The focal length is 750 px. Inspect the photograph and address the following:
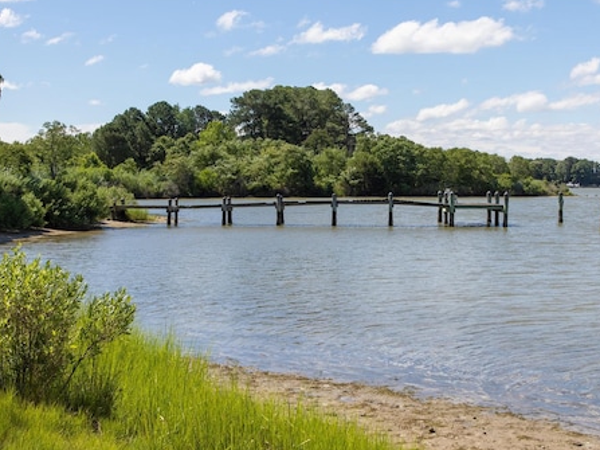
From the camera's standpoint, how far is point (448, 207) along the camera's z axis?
2037 inches

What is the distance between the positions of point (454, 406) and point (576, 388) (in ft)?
7.40

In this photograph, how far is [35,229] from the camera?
1612 inches

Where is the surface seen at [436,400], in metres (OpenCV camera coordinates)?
(1.93, 2.47, 10.64)

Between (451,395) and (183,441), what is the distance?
5402 mm

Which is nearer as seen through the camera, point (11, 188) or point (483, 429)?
point (483, 429)

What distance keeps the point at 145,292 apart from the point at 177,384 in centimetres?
1297

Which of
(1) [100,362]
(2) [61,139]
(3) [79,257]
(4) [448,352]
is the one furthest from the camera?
(2) [61,139]

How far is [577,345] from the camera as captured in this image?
14295 mm

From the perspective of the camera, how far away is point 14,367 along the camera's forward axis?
7.22 m

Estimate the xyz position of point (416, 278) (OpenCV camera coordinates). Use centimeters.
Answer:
(381, 175, 2454)

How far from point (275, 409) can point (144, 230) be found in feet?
131

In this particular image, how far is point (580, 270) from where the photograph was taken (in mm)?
27364

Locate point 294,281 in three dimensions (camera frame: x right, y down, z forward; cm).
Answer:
(-17, 177, 2373)

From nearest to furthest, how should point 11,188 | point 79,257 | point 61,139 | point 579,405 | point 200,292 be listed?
1. point 579,405
2. point 200,292
3. point 79,257
4. point 11,188
5. point 61,139

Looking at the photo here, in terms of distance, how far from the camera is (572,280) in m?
24.5

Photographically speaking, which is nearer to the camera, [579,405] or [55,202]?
[579,405]

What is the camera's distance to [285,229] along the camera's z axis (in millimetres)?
49970

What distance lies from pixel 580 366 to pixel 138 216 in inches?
1725

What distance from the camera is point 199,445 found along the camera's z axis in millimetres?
6655

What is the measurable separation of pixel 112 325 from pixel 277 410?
1.87 m

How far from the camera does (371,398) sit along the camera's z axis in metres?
10.6
